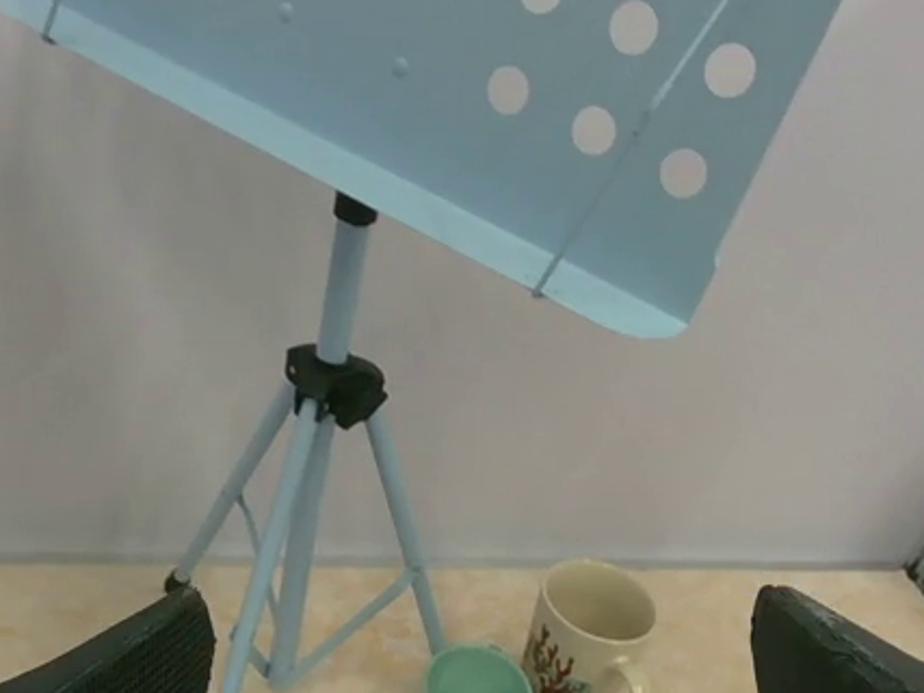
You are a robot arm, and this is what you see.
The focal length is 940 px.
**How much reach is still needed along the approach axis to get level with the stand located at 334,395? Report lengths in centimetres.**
About 31.5 centimetres, forward only.

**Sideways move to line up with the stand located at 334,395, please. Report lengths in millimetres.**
I'd say 87 millimetres left.

